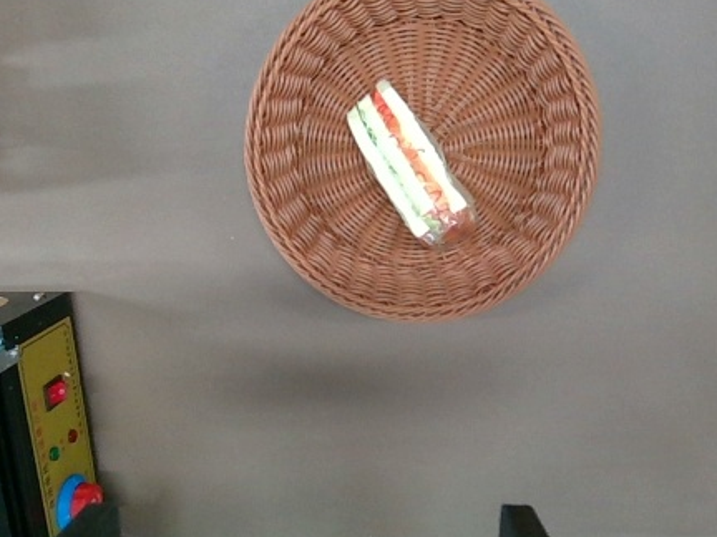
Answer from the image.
Point to a sandwich.
Answer:
(409, 163)
